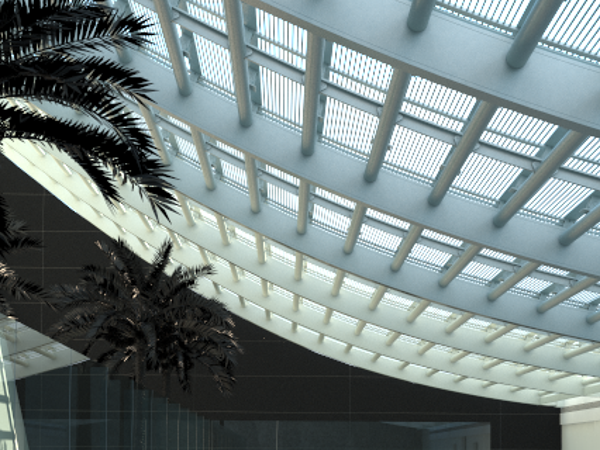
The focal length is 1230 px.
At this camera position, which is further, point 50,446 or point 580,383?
point 580,383

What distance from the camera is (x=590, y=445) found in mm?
37497

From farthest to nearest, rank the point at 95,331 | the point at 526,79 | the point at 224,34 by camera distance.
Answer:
the point at 95,331, the point at 224,34, the point at 526,79

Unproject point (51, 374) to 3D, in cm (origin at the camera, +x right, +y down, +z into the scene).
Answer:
(-258, 155, 1262)

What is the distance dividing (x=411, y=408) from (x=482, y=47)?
102 feet

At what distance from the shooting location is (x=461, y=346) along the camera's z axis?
2926 centimetres

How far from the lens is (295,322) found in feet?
117

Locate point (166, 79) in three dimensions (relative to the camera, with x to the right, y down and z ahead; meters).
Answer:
(-1.87, -2.01, 17.76)

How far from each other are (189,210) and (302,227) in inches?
231

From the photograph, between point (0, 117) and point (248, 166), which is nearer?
point (0, 117)

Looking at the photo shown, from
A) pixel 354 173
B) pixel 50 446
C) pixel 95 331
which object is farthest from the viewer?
pixel 95 331

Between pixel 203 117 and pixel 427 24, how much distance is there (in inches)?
263

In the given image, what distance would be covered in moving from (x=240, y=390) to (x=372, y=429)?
190 inches

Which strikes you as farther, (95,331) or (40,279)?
(40,279)

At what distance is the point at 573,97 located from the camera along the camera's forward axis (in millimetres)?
11447

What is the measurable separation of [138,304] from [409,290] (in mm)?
20287

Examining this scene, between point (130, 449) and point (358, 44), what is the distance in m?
9.56

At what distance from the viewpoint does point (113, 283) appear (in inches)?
1153

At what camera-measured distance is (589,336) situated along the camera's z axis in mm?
23238

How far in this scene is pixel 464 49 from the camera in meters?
11.5

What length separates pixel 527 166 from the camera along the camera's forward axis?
14.6 m

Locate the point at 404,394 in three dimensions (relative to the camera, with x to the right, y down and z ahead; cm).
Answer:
(359, 579, 4163)

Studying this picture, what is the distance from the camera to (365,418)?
41.5 metres
